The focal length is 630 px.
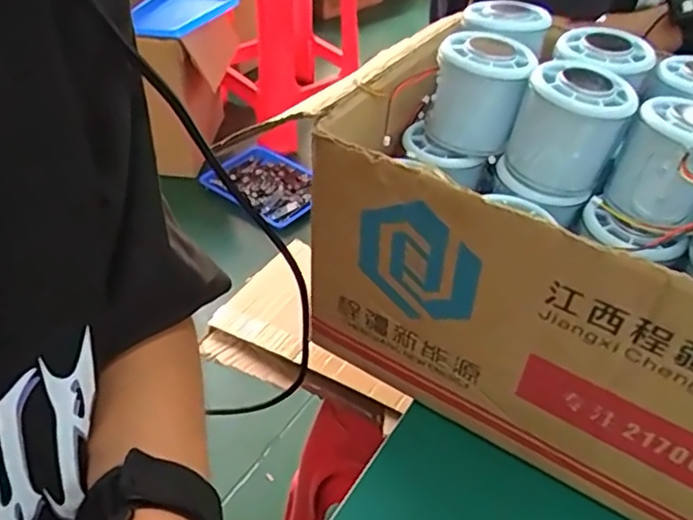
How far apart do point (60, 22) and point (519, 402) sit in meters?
0.286

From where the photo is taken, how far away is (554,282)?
28.6 cm

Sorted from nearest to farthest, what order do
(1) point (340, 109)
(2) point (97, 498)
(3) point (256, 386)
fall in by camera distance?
(2) point (97, 498) → (1) point (340, 109) → (3) point (256, 386)

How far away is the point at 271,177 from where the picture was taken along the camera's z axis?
74.22 inches

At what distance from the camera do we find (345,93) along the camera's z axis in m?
0.349

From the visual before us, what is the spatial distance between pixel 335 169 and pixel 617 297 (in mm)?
150

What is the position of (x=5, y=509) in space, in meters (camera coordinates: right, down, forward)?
(-0.154, 0.113, 0.284)

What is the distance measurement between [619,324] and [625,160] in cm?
11.7

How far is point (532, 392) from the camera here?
33.8 cm

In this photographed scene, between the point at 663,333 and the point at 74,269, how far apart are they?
248mm

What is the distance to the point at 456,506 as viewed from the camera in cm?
41.9

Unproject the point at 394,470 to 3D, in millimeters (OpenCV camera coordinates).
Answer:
(33, 147, 436)

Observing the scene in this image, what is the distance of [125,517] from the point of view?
9.77 inches

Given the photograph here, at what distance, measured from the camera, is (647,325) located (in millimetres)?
271

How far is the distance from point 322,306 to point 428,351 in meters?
0.076

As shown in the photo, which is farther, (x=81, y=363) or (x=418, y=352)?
(x=418, y=352)

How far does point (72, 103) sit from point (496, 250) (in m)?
0.192

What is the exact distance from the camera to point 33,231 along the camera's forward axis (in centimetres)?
23.4

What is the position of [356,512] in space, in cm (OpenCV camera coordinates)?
(0.7, 18.4, 45.6)

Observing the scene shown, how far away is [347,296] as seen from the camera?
1.255 feet

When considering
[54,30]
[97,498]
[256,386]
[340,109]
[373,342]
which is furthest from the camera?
[256,386]

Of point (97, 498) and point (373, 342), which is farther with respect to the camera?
point (373, 342)

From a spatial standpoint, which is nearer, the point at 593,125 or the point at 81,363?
the point at 81,363
